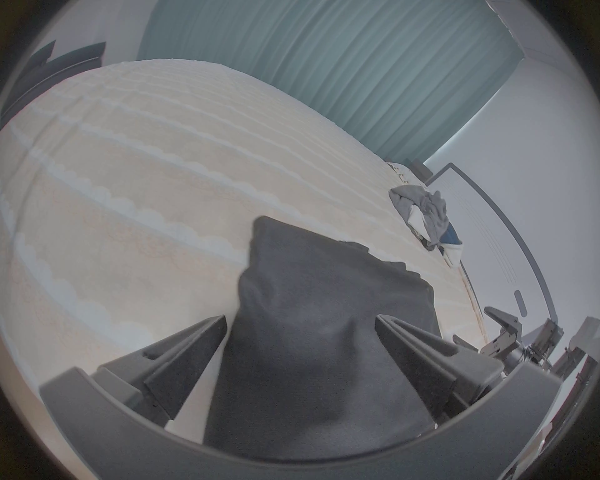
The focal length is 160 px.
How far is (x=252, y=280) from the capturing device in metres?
0.110

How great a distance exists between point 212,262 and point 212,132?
20.0cm

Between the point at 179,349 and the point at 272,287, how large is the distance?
0.066m

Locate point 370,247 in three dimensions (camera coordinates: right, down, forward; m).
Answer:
(0.108, 0.011, 0.233)

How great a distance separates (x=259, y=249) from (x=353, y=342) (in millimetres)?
107

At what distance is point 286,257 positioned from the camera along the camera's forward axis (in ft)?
0.407

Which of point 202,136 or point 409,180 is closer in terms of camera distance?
point 202,136

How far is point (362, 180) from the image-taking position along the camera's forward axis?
416 mm

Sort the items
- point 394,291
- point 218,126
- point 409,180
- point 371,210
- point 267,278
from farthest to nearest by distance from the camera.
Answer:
point 409,180
point 371,210
point 218,126
point 394,291
point 267,278

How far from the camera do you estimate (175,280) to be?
0.085 m

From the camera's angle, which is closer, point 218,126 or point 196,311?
point 196,311

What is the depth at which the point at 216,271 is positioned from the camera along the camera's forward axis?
104 millimetres

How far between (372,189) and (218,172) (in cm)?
40.4

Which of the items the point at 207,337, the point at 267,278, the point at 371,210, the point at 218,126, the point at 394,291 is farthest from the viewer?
the point at 371,210

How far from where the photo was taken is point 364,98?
1.043 meters

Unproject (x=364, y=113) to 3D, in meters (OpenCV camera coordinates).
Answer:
(0.575, -1.112, 1.143)

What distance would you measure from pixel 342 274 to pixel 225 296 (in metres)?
0.097

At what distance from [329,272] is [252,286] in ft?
0.211

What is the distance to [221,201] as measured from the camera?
0.137 meters

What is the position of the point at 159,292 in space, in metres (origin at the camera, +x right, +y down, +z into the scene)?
(-0.084, 0.031, 0.076)

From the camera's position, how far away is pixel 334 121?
123.4 centimetres

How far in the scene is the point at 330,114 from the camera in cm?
119.3

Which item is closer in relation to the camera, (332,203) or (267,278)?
(267,278)
